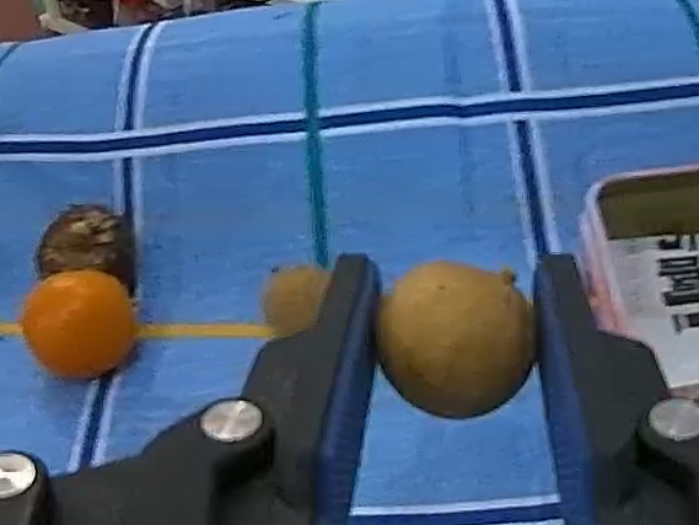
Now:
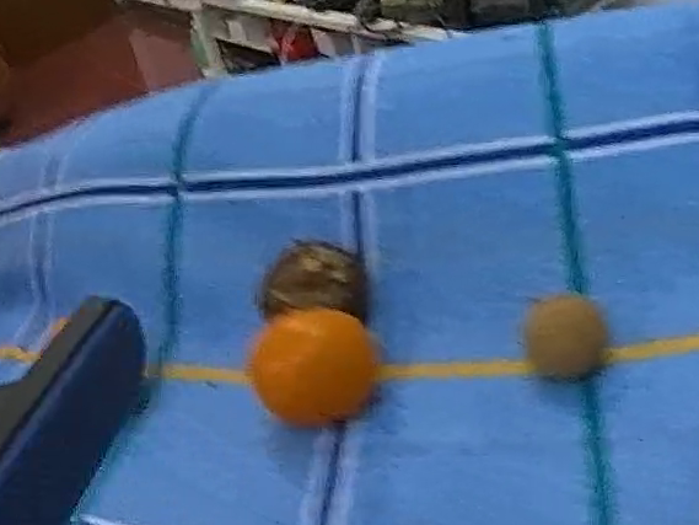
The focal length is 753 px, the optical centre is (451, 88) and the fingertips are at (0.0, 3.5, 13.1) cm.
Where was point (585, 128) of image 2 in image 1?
[339, 108]
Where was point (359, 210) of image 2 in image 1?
[129, 177]
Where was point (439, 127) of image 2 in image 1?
[206, 100]
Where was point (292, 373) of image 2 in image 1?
[59, 329]
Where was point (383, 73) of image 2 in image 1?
[159, 45]
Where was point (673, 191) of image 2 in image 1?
[419, 171]
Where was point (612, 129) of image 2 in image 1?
[363, 110]
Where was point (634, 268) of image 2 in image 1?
[380, 242]
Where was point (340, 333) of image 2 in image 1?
[103, 293]
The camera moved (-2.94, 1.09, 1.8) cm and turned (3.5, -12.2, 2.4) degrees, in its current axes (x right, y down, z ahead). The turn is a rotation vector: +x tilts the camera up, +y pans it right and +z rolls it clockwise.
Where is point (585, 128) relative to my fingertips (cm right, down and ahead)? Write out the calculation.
Match in image 1: (339, 108)
Lens distortion: small
Without the rotation = (339, 108) rotated by (-3.5, 12.2, -2.4) degrees = (502, 155)
Shift in x = 502 - 585 = -83 px
Pixels from centre = 502 - 451 = 51 px
Depth = (focal length × move right - pixels from centre × move ahead) / shift = (753 × (-2.94) - 51 × 1.8) / (-83) = (-2213.82 - 91.8) / (-83) = -2305.62 / (-83) = 27.8 cm
Right of the camera = (x - centre x) × depth / focal length = (585 - 451) × 27.8 / 753 = 4.9 cm
Down from the camera = (y - centre y) × depth / focal length = (128 - 88) × 27.8 / 753 = 1.5 cm
From the fingertips = (right, down, depth) - fingertips = (4.9, 1.5, 27.8) - (0.0, 3.5, 13.1) = (4.9, -2.0, 14.7) cm
Would the fingertips close on that exact spot? no
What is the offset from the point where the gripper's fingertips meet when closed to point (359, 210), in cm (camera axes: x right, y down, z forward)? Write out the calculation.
Match in image 1: (129, 177)
Lens distortion: too large to triangulate
Estimated depth ≈ 27.9 cm
Right of the camera = (x - centre x) × depth / focal length = (359 - 451) × 27.9 / 753 = -3.4 cm
Down from the camera = (y - centre y) × depth / focal length = (210 - 88) × 27.9 / 753 = 4.5 cm
From the fingertips = (right, down, depth) - fingertips = (-3.4, 4.5, 27.9) - (0.0, 3.5, 13.1) = (-3.4, 1.0, 14.8) cm
Would the fingertips close on that exact spot? no
